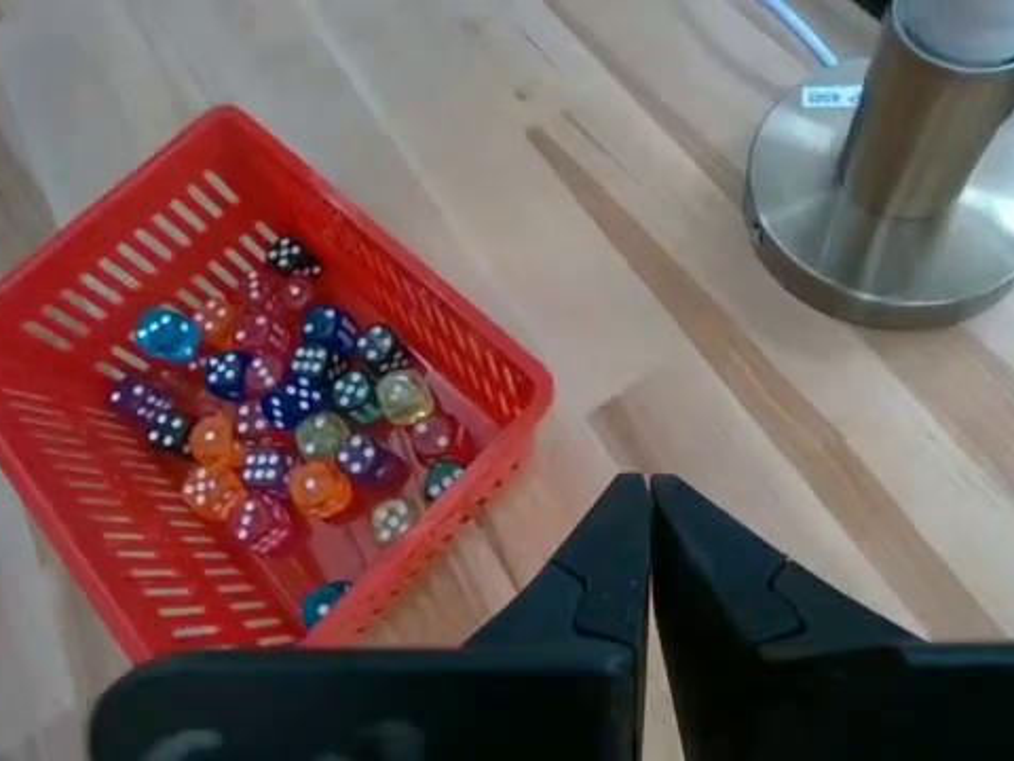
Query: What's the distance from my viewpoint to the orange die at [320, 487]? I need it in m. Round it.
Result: around 0.21m
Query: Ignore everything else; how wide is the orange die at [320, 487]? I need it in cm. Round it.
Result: around 2cm
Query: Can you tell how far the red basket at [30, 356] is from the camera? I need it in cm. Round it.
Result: around 21cm
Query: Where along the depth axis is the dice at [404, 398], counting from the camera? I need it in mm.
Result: around 217mm
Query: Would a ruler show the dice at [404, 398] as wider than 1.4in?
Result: no
